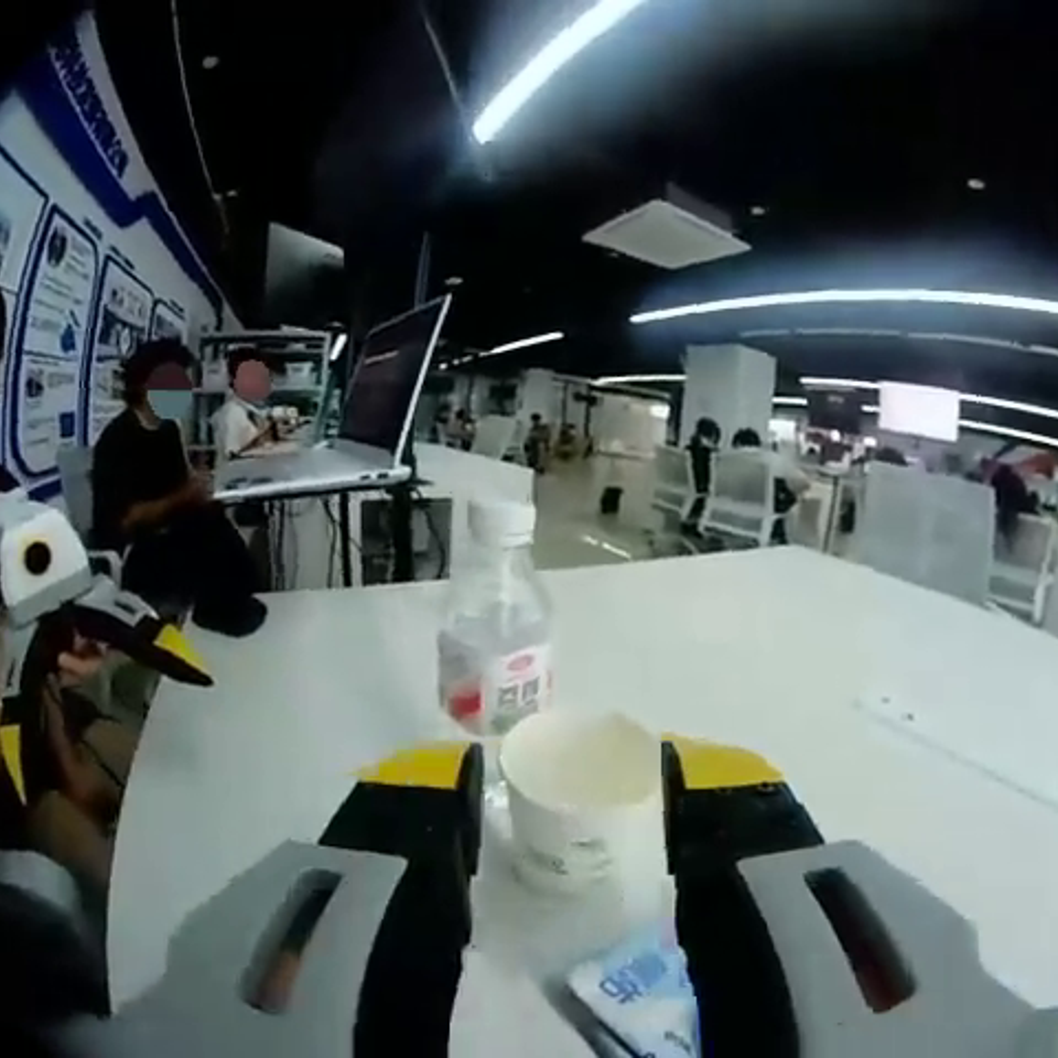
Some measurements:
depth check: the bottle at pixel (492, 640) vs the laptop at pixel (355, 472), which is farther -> laptop
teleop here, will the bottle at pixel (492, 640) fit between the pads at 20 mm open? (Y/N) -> N.
